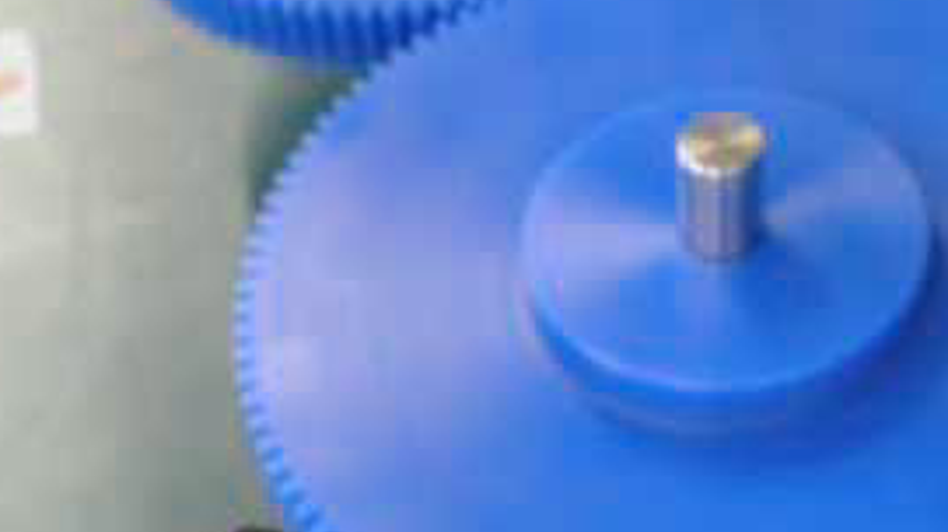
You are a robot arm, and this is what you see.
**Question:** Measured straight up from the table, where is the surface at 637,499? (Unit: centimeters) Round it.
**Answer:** 5cm.

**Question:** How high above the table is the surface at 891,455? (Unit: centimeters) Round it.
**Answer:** 5cm.

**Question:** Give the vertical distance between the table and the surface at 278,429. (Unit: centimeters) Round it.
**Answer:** 5cm.

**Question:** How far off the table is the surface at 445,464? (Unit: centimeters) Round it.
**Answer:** 5cm.

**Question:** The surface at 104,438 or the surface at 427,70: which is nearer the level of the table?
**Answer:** The surface at 104,438.

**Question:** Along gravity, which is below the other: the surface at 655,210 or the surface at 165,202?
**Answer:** The surface at 165,202.

